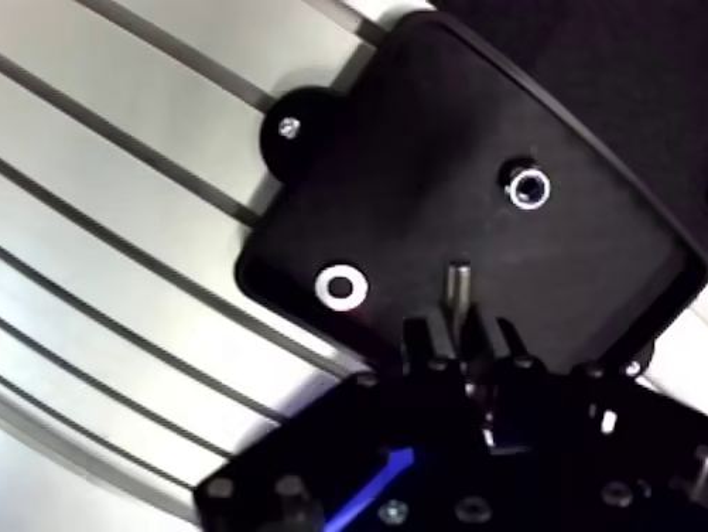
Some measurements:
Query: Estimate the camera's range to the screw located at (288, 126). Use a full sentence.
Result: From the lens, the screw located at (288, 126) is about 215 millimeters away.
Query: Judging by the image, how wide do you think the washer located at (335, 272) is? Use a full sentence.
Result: Edge to edge, the washer located at (335, 272) spans 25 millimeters.
